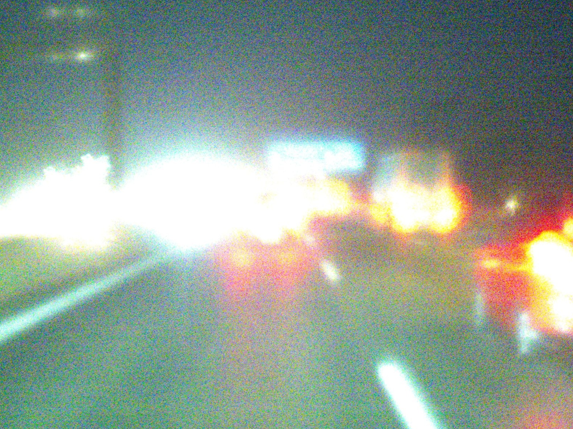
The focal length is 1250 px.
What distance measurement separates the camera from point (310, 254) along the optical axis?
34311 mm

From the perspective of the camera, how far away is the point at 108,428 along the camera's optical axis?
813 centimetres

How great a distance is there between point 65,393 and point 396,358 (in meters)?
3.34

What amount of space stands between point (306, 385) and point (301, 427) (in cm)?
177

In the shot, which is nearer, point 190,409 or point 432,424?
point 432,424

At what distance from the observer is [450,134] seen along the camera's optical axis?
207 feet

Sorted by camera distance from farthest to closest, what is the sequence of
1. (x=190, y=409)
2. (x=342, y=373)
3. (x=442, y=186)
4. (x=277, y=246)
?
1. (x=442, y=186)
2. (x=277, y=246)
3. (x=342, y=373)
4. (x=190, y=409)

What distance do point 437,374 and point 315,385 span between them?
3.62 ft

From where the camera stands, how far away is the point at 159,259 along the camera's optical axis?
28341mm

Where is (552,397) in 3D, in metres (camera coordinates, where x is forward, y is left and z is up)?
(9.41, -2.00, -1.37)

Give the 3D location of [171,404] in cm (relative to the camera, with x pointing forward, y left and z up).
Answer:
(906, 84, -137)

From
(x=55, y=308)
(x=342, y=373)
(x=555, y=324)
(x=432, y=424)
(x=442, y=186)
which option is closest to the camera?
(x=432, y=424)

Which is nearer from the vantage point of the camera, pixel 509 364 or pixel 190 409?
pixel 190 409

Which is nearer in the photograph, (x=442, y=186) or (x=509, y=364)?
(x=509, y=364)

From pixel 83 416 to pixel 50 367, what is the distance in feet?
7.59

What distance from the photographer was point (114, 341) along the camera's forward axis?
12.7 meters

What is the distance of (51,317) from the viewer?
51.1 feet

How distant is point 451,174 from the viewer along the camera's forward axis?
63040mm

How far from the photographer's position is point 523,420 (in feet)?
27.9

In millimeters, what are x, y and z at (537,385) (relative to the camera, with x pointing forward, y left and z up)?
(9937, -1995, -1354)

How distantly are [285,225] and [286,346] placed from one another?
21504 mm

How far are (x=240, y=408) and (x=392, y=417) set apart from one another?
1106 mm

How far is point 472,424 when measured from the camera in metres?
8.32
